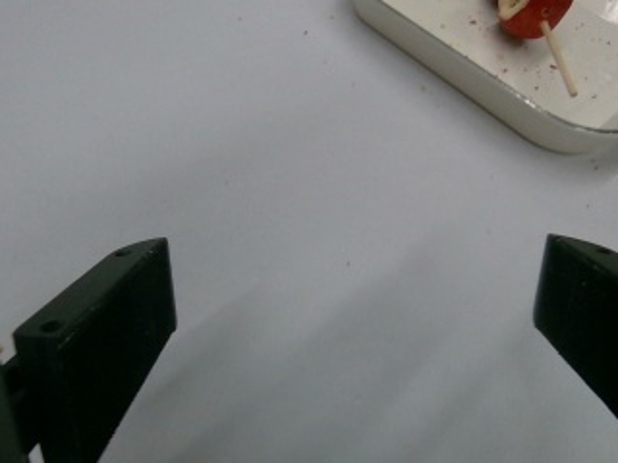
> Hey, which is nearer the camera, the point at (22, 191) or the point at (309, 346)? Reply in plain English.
Of the point at (22, 191) and the point at (309, 346), nearest the camera position is the point at (309, 346).
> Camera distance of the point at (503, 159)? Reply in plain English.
In camera coordinates, the point at (503, 159) has a depth of 16.2cm.
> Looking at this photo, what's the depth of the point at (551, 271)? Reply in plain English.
The point at (551, 271) has a depth from the camera of 8.9cm.
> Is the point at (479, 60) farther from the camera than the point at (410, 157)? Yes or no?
yes
